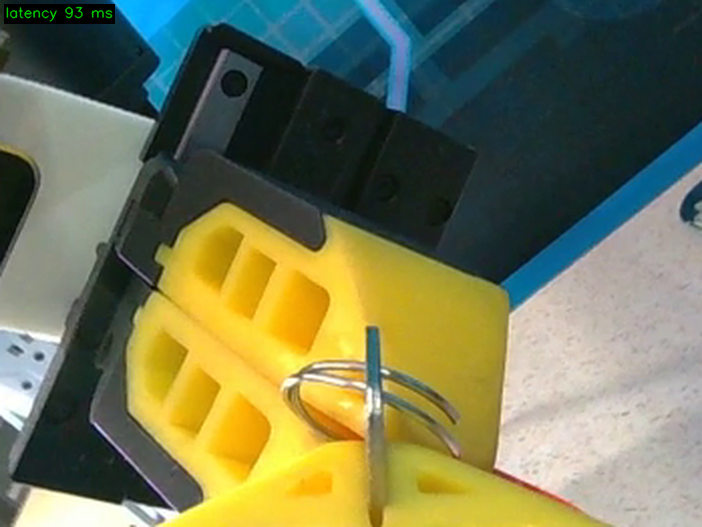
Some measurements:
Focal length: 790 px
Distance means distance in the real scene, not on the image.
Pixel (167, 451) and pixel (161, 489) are 0.6 cm apart.
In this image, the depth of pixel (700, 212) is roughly 63.5 cm.
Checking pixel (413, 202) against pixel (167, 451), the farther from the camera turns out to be pixel (413, 202).
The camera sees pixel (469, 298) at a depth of 12.0 cm.
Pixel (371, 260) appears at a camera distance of 11.4 cm.
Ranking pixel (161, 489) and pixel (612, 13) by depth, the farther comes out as pixel (612, 13).
